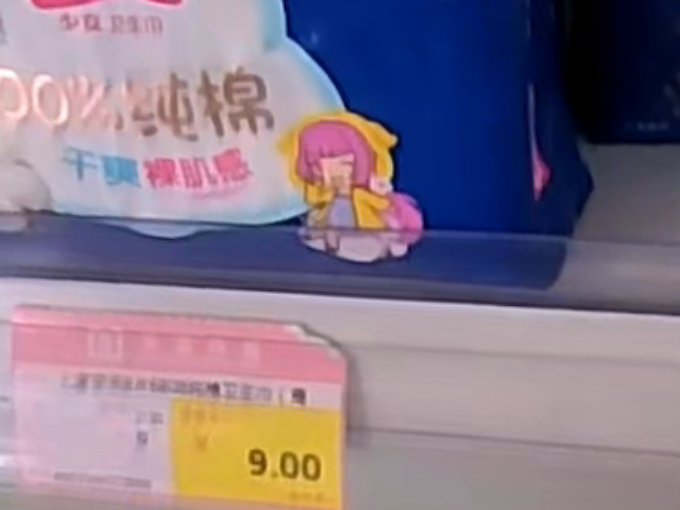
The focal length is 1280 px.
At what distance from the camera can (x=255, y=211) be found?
9.04 inches

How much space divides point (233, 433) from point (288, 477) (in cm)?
1.4

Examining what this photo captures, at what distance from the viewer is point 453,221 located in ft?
0.733

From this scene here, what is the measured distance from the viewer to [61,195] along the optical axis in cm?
24.1

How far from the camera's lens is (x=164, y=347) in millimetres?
254

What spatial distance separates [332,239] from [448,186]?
25mm

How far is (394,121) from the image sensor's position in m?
0.212

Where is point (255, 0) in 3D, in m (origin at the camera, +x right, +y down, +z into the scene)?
(-0.013, -0.041, 0.204)

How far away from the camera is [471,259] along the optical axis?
0.230m

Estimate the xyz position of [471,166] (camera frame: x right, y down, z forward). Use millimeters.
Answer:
(22, -15, 215)

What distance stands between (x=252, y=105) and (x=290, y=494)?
3.09 inches

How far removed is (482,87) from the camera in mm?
208

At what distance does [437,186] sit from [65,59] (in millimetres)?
67

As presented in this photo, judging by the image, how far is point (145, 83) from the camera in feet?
0.720

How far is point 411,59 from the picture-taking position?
20.4 centimetres

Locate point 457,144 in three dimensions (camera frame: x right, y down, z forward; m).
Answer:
(0.020, -0.019, 0.213)

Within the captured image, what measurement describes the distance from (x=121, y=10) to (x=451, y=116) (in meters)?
0.057
